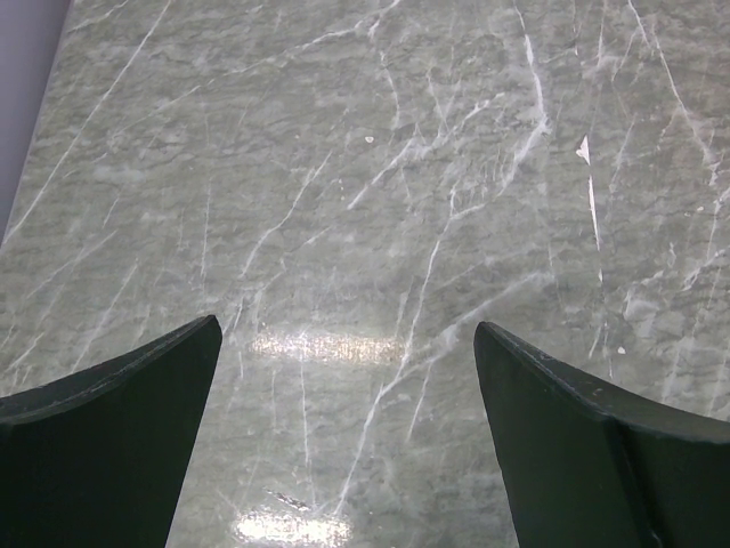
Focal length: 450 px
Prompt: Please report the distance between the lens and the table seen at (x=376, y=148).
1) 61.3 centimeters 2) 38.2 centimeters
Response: 2

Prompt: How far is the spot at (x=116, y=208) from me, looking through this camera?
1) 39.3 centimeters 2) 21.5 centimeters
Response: 1

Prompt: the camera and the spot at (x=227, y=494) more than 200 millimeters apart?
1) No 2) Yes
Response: 2

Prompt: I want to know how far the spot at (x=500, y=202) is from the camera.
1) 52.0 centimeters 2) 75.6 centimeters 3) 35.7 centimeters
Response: 3

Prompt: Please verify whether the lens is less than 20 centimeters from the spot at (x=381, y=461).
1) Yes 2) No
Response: 2

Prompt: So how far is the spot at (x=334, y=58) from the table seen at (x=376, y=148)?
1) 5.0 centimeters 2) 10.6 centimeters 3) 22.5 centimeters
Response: 2

